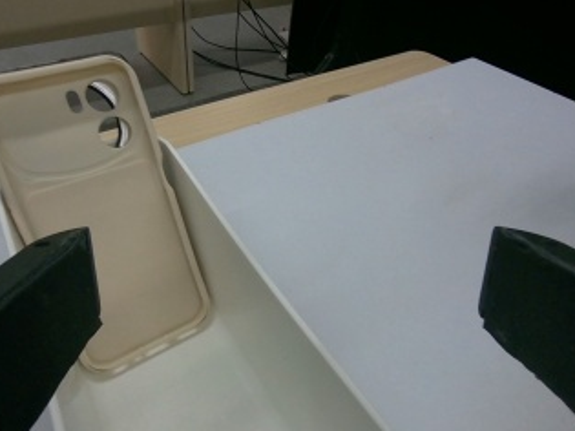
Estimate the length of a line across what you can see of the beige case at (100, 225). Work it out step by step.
Real size ≈ 17.5 cm
Opposite edges: (44, 66), (147, 357)
Apparent size = sqrt((147 - 44)^2 + (357 - 66)^2) = 309 px
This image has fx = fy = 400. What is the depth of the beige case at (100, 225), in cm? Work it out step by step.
Depth = focal length * real size / apparent size = 400 * 17.5 / 309 = 22.7 cm
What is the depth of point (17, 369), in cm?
6.4
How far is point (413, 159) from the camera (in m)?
0.410
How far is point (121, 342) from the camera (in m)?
0.239
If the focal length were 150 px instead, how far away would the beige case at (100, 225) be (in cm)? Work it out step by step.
Depth = focal length * real size / apparent size = 150 * 17.5 / 309 = 8.5 cm
